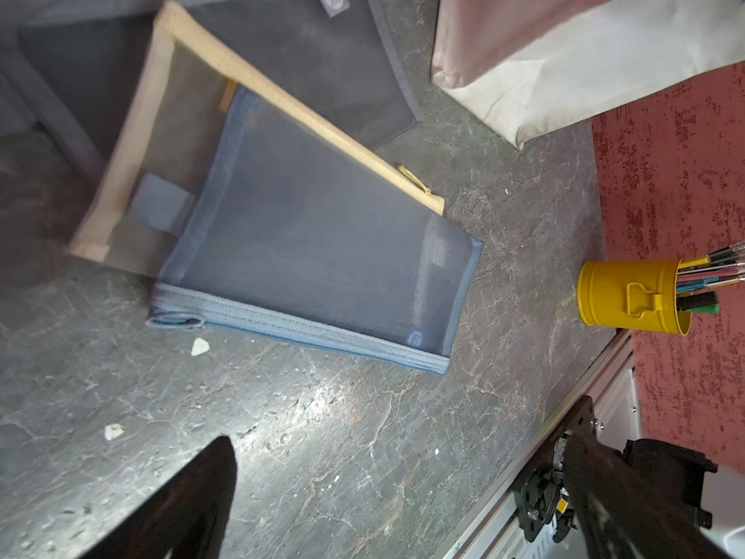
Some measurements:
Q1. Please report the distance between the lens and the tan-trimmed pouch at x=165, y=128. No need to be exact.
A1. 0.17 m

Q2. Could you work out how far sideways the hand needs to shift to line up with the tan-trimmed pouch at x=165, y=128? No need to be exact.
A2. 0.12 m to the left

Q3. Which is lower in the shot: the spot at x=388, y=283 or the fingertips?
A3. the fingertips

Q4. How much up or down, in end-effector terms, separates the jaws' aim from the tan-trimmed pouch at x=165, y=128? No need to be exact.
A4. 0.06 m up

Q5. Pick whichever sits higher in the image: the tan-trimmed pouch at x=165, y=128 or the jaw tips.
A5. the tan-trimmed pouch at x=165, y=128

